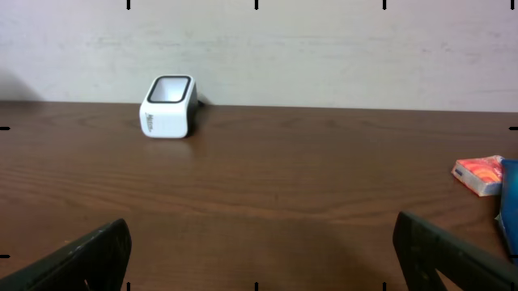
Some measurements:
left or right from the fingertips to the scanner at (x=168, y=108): left
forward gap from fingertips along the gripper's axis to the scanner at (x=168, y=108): 0.367 m
